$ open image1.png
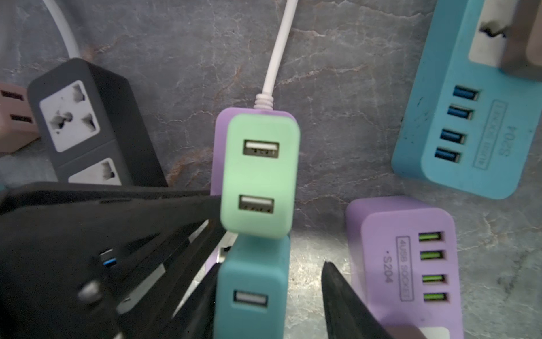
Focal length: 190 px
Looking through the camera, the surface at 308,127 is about 139 millimeters away.
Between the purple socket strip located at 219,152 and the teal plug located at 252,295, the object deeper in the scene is the purple socket strip.
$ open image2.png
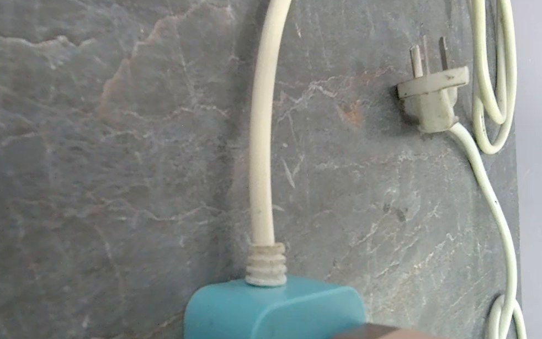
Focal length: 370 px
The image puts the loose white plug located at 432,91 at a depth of 202 millimeters.
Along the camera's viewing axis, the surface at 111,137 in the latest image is 97 millimeters out.
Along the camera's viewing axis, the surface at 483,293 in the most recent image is 314 millimeters out.
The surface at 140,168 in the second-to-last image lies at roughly 133 millimeters from the camera.
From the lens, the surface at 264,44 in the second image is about 137 millimeters away.
